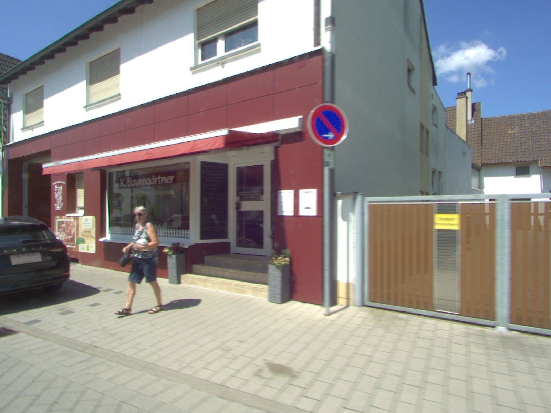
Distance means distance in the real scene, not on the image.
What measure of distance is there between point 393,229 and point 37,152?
39.9ft

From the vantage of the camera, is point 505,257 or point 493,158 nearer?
point 505,257

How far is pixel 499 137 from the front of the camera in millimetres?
24724

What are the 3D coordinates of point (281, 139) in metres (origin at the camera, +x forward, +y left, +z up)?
(5.94, -0.10, 1.12)

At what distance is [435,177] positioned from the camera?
1429 cm

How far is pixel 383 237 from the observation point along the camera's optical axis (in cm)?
521

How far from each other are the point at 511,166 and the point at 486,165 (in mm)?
1403

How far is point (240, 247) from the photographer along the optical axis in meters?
8.37

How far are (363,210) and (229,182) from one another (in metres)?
3.61

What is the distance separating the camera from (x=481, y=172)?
2343cm

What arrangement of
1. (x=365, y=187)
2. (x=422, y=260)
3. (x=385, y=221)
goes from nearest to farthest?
1. (x=422, y=260)
2. (x=385, y=221)
3. (x=365, y=187)

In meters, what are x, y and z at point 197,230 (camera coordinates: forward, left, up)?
(7.40, 1.73, -0.51)

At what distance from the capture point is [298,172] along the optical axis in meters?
5.75

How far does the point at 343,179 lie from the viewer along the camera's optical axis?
6.06 metres

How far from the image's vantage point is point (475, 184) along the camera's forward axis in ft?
72.2

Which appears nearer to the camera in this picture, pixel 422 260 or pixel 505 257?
pixel 505 257

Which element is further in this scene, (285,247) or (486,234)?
(285,247)

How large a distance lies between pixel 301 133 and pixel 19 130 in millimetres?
13006

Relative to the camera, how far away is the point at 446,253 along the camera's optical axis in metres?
4.72

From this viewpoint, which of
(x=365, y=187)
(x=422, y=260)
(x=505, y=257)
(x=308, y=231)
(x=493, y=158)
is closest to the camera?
(x=505, y=257)

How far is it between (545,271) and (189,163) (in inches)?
269

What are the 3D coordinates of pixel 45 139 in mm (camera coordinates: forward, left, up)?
(11123, 7679, 2139)

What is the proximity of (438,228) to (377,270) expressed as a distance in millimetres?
1067
